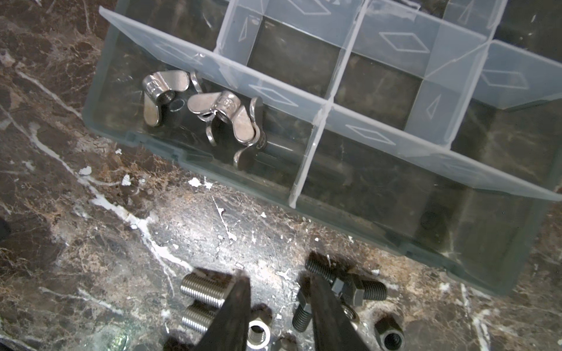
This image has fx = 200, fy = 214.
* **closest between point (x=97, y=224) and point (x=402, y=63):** Point (x=402, y=63).
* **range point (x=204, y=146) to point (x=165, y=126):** 0.04 meters.
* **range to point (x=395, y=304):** 0.18 meters.
